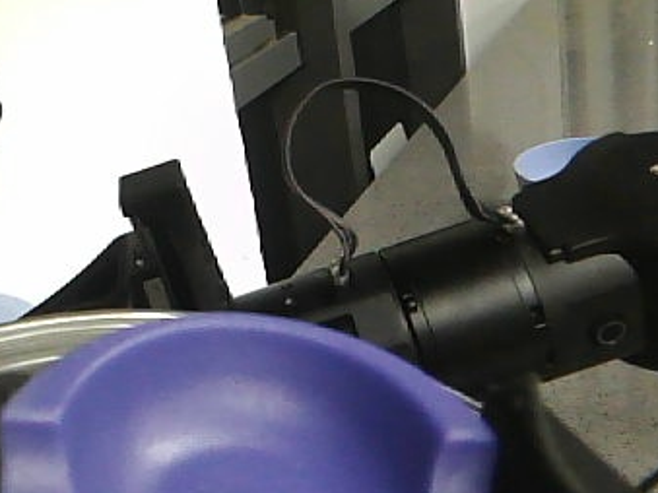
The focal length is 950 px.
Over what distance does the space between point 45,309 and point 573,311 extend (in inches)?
6.49

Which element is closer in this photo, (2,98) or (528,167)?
(2,98)

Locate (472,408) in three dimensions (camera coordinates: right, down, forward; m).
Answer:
(0.018, 0.020, 0.124)

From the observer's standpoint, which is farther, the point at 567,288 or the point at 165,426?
the point at 567,288

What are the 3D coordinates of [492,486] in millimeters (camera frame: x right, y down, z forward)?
(18, 27, 111)

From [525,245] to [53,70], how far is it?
43.3cm

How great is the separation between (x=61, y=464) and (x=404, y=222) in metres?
1.031

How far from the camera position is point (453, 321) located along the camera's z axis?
0.962 feet

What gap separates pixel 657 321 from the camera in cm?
29.9

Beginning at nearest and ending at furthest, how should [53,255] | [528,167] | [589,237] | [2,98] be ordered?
[589,237]
[2,98]
[53,255]
[528,167]

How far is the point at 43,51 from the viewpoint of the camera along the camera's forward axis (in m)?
0.625

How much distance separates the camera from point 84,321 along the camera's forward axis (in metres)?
0.233

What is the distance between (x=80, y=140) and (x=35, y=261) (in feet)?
0.310

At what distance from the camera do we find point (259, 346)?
0.121m

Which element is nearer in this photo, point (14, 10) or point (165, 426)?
point (165, 426)

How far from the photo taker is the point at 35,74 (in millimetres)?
619

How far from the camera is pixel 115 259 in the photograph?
1.025ft

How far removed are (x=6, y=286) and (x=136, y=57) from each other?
22.0 cm

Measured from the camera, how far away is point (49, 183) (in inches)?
25.18

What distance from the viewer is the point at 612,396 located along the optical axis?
76.5 centimetres

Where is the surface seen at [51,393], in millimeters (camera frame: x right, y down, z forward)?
(-31, 16, 108)

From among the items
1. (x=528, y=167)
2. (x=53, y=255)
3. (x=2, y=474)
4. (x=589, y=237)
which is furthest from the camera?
(x=528, y=167)

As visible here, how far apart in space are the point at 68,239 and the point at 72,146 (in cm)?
6.6
